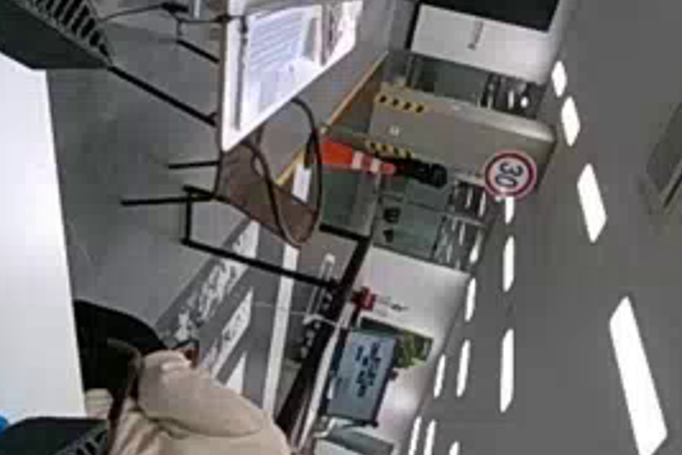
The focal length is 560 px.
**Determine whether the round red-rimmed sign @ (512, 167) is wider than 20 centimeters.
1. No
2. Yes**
2. Yes

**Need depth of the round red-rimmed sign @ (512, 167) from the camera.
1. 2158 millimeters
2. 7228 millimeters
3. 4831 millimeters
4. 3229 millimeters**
3. 4831 millimeters

